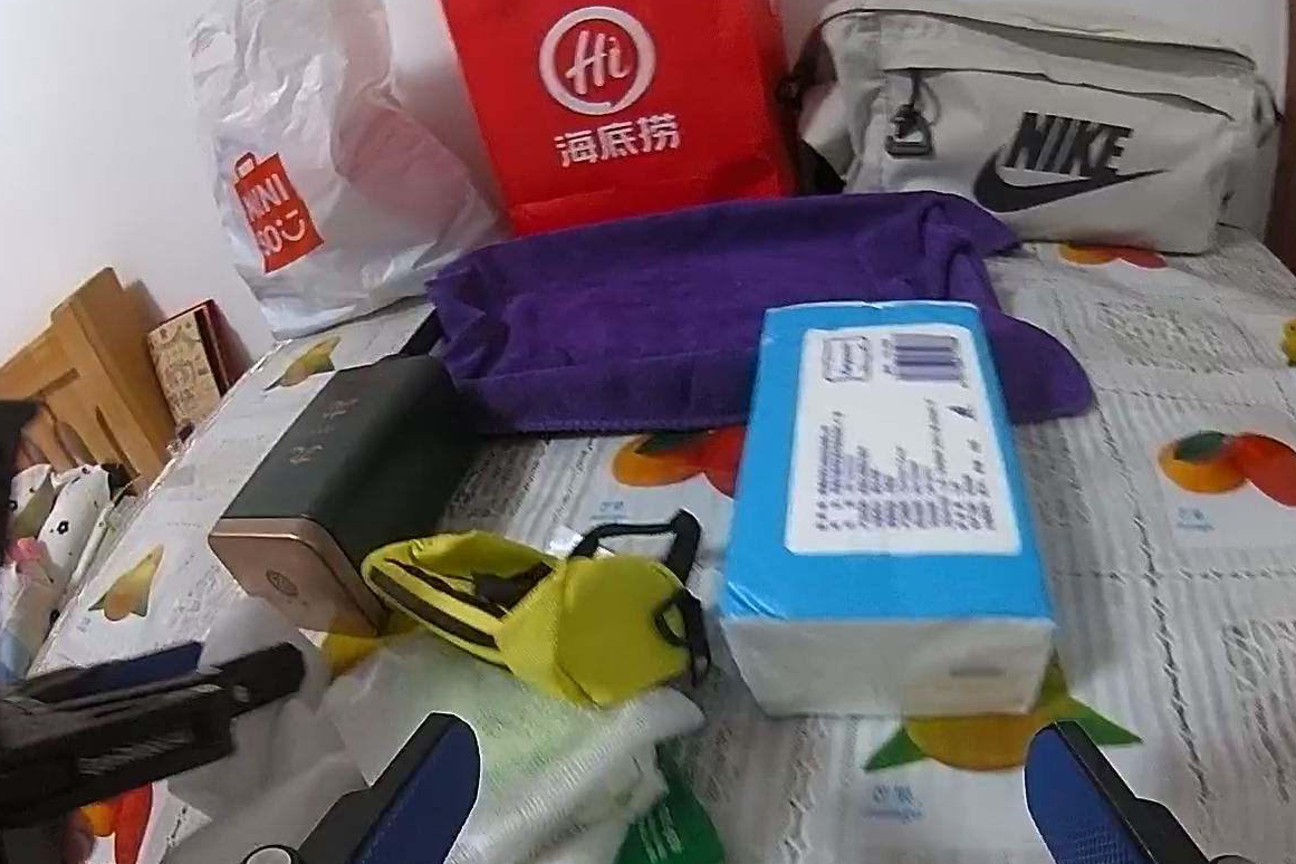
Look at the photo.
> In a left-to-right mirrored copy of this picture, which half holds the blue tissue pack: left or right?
left
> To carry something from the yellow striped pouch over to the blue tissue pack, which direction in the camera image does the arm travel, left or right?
right
